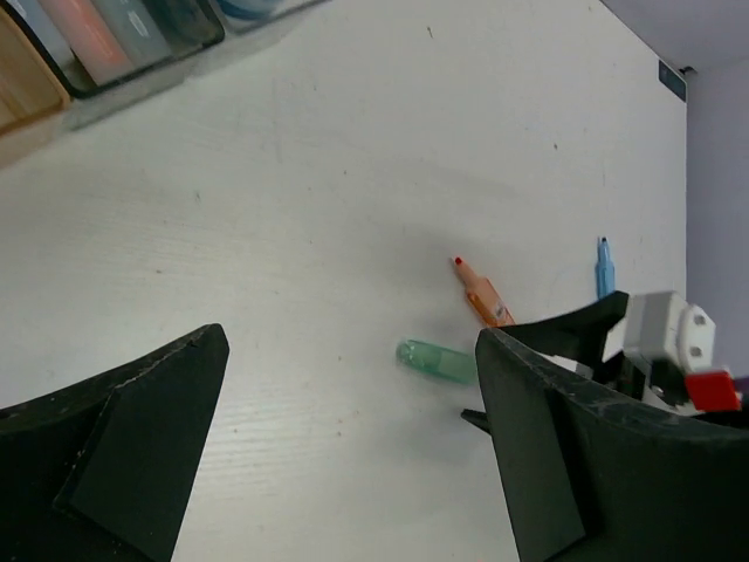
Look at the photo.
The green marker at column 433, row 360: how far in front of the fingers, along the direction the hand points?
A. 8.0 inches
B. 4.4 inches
B
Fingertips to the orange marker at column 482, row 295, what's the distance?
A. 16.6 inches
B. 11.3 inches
B
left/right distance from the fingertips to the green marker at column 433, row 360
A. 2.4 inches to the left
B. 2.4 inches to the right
B
